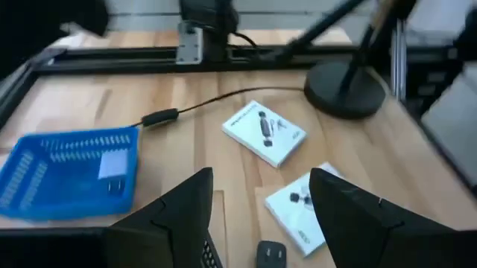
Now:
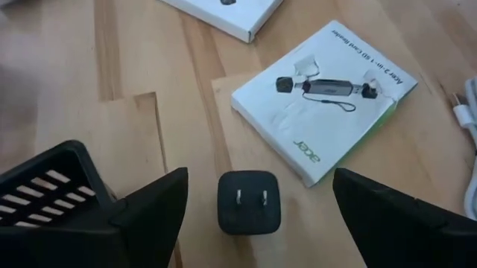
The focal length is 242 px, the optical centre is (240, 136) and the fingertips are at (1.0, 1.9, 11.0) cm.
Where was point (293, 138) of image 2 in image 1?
[297, 228]
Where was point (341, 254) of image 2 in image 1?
out of view
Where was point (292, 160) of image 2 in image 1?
[295, 241]
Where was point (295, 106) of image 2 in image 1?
[299, 210]
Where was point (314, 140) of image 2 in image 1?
[308, 231]
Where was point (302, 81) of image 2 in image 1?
[304, 196]
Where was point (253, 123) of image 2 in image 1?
[276, 217]
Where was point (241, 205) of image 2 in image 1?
[268, 256]
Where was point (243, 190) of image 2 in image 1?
[270, 249]
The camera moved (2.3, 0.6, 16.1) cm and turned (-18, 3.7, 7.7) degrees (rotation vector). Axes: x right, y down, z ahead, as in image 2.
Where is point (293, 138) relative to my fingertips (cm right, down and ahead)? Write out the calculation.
Same point in image 1: (297, 228)
Lens distortion: small, but the parallax is too slight for a reliable depth
Depth ≈ 16.1 cm
Right of the camera = (x - centre x) * depth / focal length = (293 - 240) * 16.1 / 242 = 3.5 cm
Down from the camera = (y - centre y) * depth / focal length = (138 - 136) * 16.1 / 242 = 0.1 cm
Offset = (right, down, depth) - fingertips = (3.5, 0.1, 16.1) - (1.0, 1.9, 11.0) = (2.5, -1.8, 5.1) cm
Between the fingers? no
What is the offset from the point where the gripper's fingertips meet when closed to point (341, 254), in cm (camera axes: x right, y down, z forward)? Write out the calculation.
Same point in image 1: out of view, so can't triangulate
Depth ≈ 14.9 cm
Right of the camera = (x - centre x) * depth / focal length = (341 - 240) * 14.9 / 242 = 6.2 cm
Down from the camera = (y - centre y) * depth / focal length = (254 - 136) * 14.9 / 242 = 7.3 cm
Offset = (right, down, depth) - fingertips = (6.2, 7.3, 14.9) - (1.0, 1.9, 11.0) = (5.2, 5.4, 3.9) cm
Between the fingers? no
